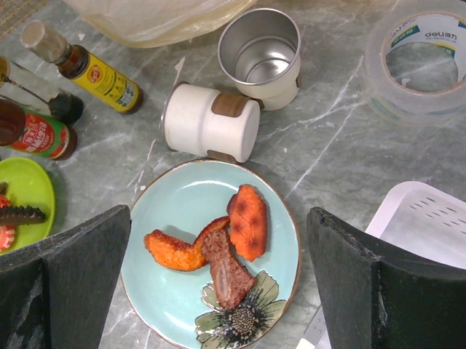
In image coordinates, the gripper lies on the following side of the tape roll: left.
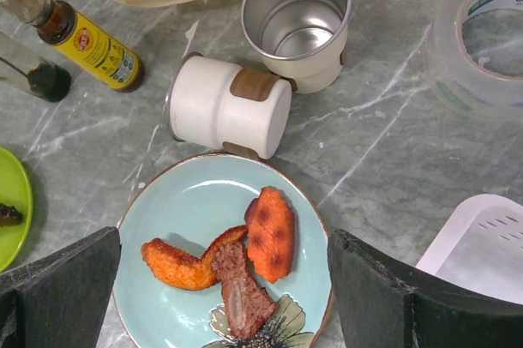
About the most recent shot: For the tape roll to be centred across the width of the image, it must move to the left.
